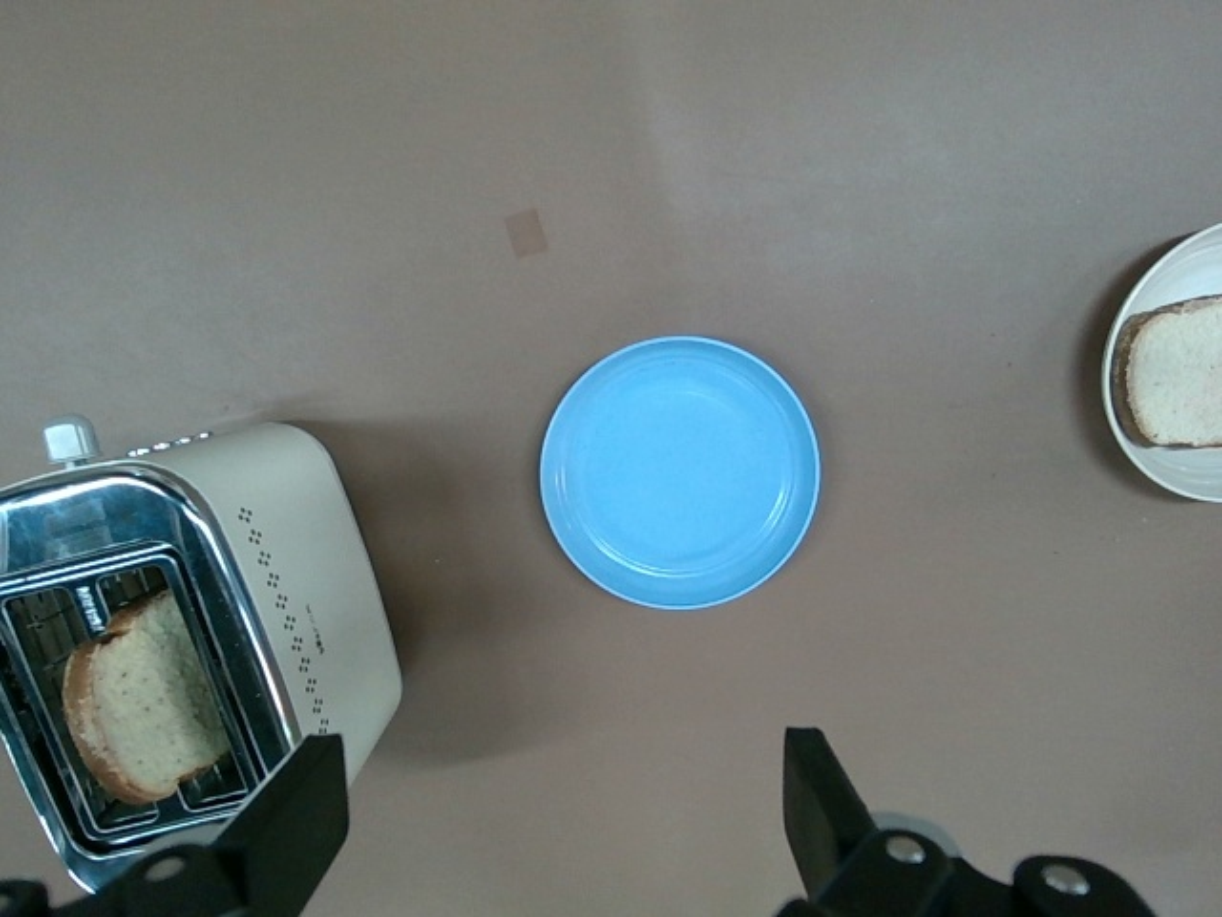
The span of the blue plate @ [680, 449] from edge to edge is 20.0 cm.
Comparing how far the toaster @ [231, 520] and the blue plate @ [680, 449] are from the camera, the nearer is the toaster.
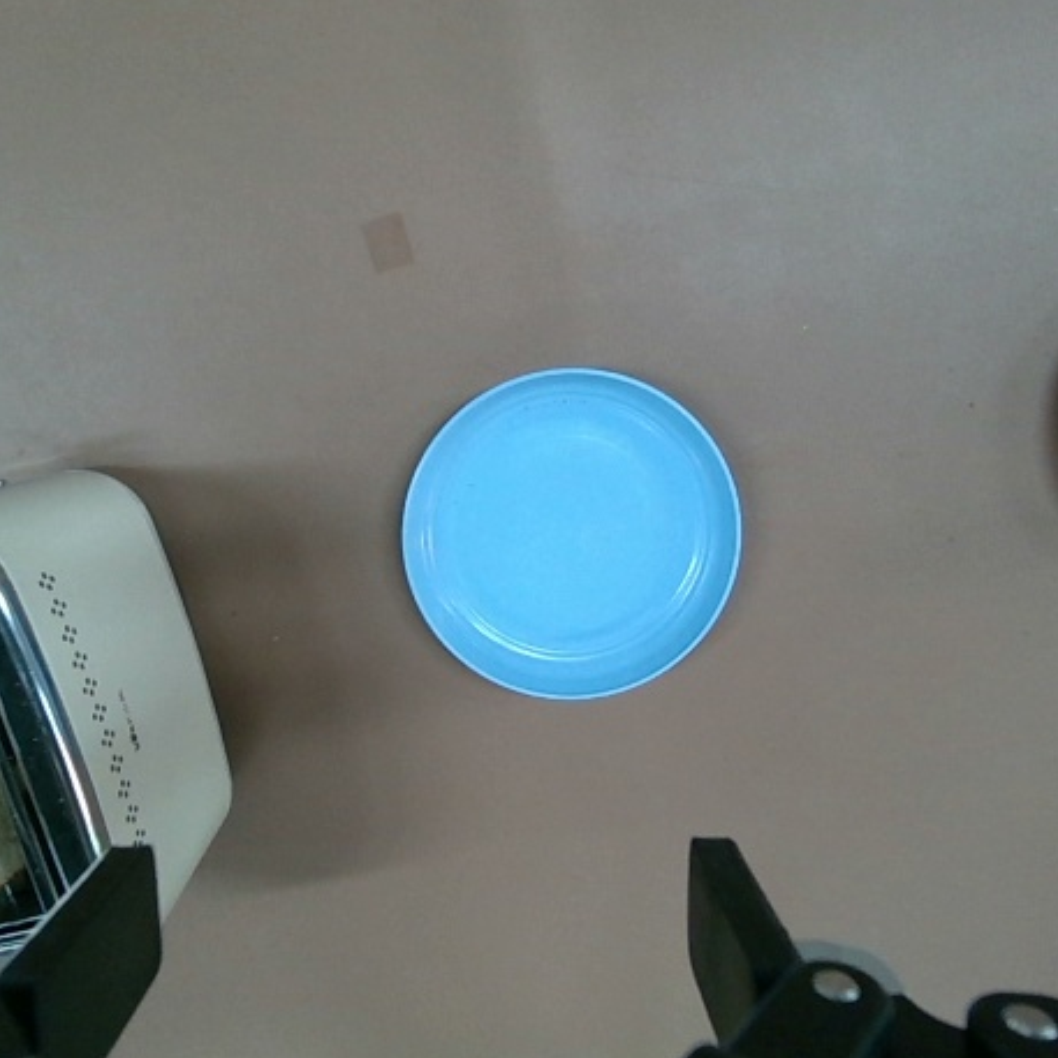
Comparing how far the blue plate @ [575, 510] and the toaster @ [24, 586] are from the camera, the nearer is the toaster.
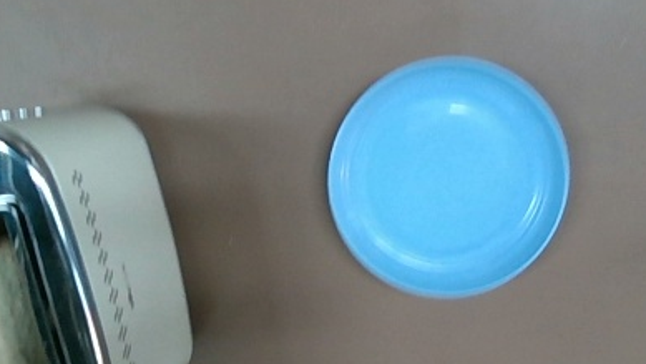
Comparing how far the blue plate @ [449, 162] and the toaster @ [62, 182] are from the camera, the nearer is the toaster.
